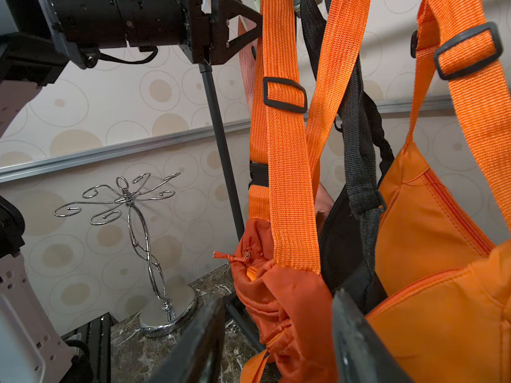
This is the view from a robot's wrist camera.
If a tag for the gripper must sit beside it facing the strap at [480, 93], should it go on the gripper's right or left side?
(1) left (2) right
(2)
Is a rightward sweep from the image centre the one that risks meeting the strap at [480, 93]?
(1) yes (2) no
(1)
